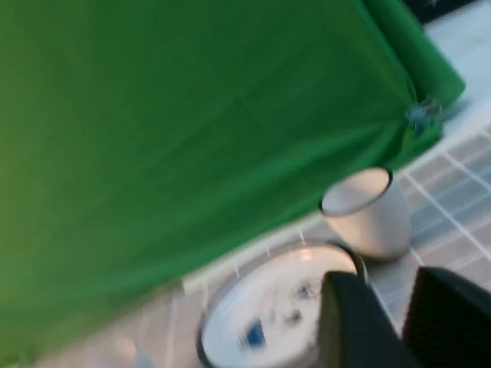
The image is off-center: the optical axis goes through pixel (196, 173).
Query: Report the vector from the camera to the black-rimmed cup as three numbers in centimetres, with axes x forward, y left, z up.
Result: (47.7, -15.9, -3.8)
